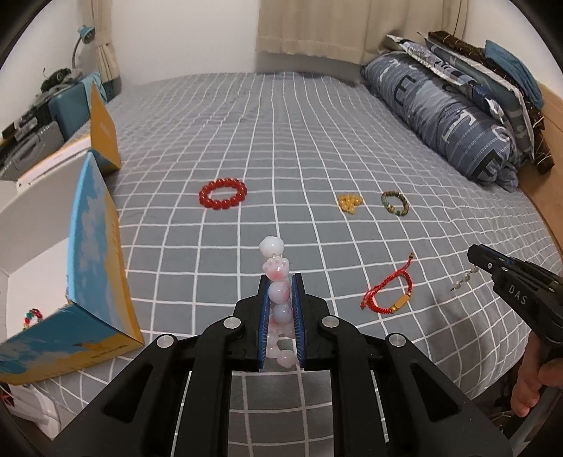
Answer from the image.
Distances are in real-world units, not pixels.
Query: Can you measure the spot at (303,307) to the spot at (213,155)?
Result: 41 centimetres
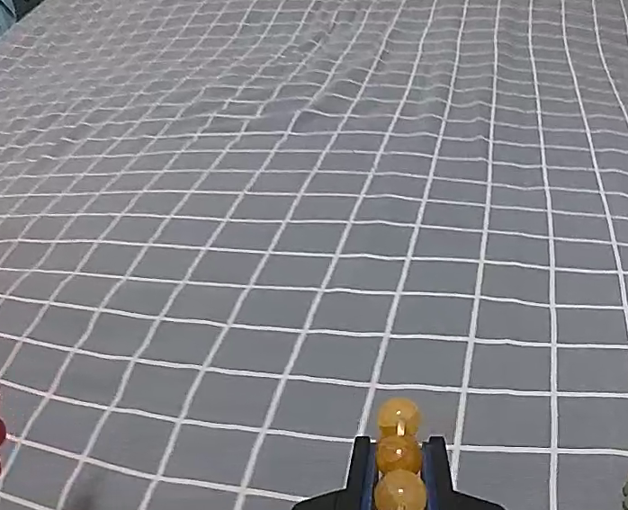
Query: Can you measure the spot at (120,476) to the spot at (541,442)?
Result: 22 centimetres
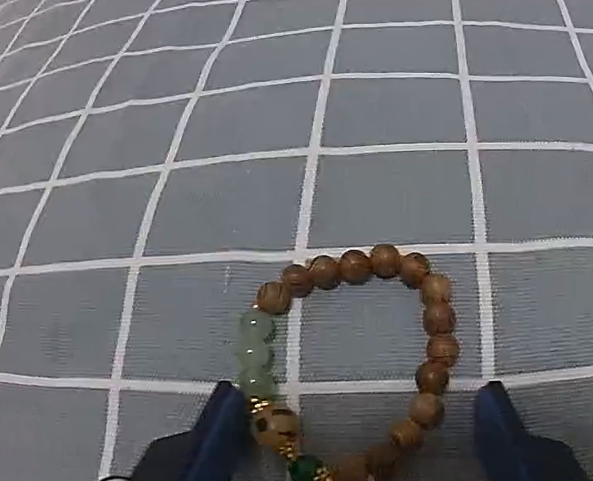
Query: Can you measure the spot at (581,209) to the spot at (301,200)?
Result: 8 centimetres
